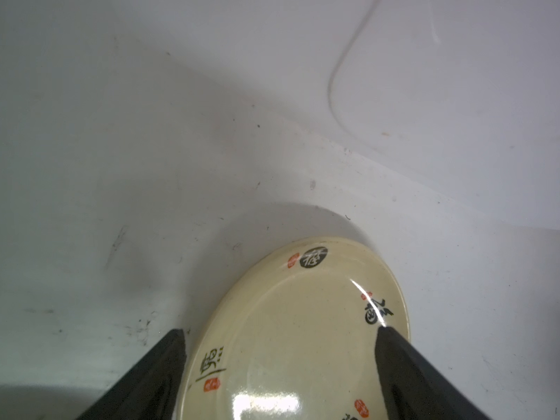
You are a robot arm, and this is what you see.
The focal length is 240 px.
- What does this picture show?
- It shows a cream-coloured plate with black and red markings on a scuffed white surface, with two dark gripper fingers near it.
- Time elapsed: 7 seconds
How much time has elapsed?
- 7 seconds have elapsed.
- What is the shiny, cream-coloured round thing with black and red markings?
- A plate
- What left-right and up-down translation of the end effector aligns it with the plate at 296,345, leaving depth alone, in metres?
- 0.01 m to the right, then 0.05 m down.
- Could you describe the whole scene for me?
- A glossy cream plate with black and red character-like markings around its rim rests on a scuffed white surface, which has small dark marks and specks. Two dark gripper fingers reach in from the bottom edge on either side of the plate, and a bright light reflects off its middle.
